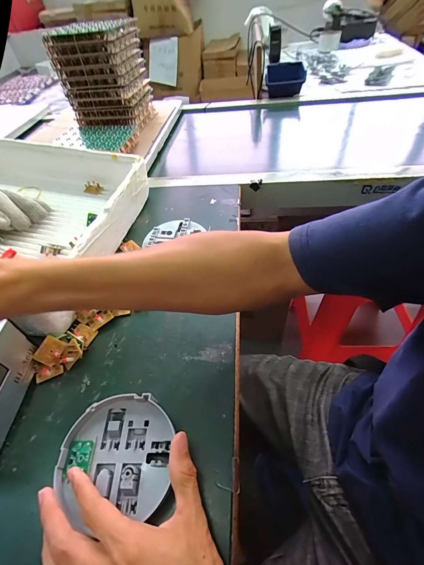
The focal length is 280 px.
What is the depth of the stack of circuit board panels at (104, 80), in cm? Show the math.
Endpoints: (50, 64), (145, 64)
True size ≈ 22.7 cm
Apparent size = 145 − 50 = 95 px
Distance from the camera = focal length × true size / apparent size = 280 × 22.7 / 95 = 66.9 cm
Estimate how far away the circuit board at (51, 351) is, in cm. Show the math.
Endpoints: (55, 337), (44, 365)
True size ≈ 3.5 cm
Apparent size = √((55 − 44)² + (365 − 337)²) = 30 px
Distance from the camera = focal length × true size / apparent size = 280 × 3.5 / 30 = 32.7 cm
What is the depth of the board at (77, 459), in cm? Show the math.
Endpoints: (73, 440), (65, 475)
True size ≈ 3.2 cm
Apparent size = √((73 − 65)² + (475 − 440)²) = 36 px
Distance from the camera = focal length × true size / apparent size = 280 × 3.2 / 36 = 24.9 cm
